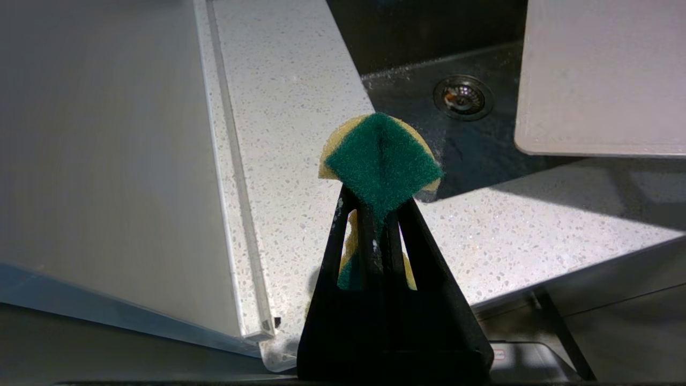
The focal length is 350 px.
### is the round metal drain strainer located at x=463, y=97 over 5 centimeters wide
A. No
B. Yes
B.

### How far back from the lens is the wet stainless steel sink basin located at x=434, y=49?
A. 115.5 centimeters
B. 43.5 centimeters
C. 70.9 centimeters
C.

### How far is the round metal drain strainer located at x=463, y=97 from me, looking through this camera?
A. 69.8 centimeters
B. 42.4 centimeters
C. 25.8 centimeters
A.

